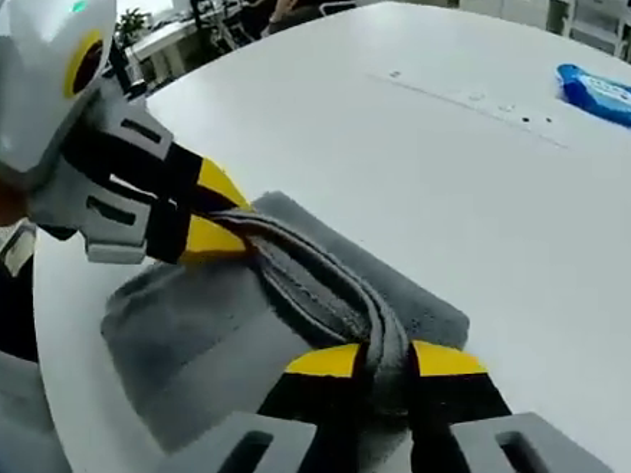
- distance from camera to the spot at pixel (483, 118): 284 mm
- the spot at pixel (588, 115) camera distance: 256 mm
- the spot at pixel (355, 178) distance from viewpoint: 260 mm
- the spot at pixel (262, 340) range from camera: 156 mm
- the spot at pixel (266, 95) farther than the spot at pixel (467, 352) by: 263 mm
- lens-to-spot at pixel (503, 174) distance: 227 mm
